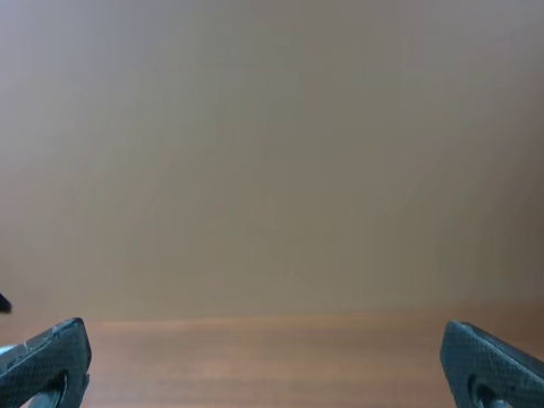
The estimated depth of the spot at pixel (202, 168) from the camera is sixty-three centimetres.
From the viewpoint of this photo, the spot at pixel (364, 179) is fifty-seven centimetres away.
Measured in 3D, the distance from the spot at pixel (65, 388) to the spot at pixel (261, 138) is fifty-three centimetres.
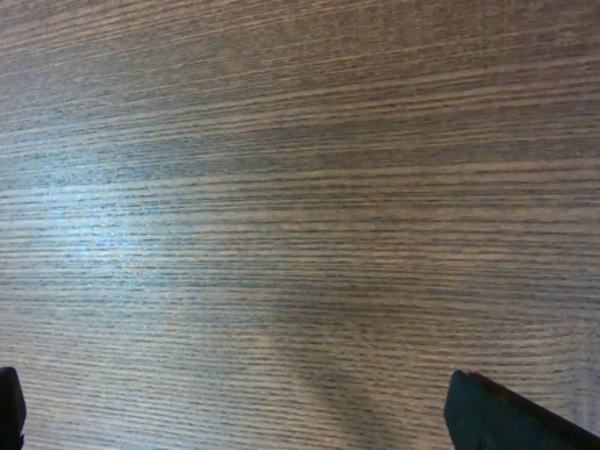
The estimated depth of the spot at pixel (15, 154) from the camera is sixteen centimetres.
From the viewpoint of this photo, the spot at pixel (44, 378) is sixteen centimetres away.
Measured in 3D, the distance from the spot at pixel (553, 237) to the spot at pixel (264, 237) is eight centimetres.
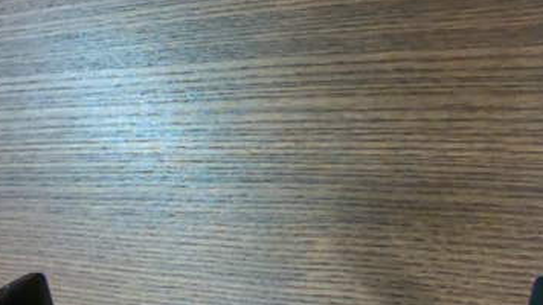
The estimated depth of the spot at pixel (101, 162) from the camera is seventeen centimetres.
From the viewpoint of this photo, the spot at pixel (281, 151) is fifteen centimetres away.
Measured in 3D, the distance from the spot at pixel (281, 151) to the spot at pixel (127, 118) is six centimetres.
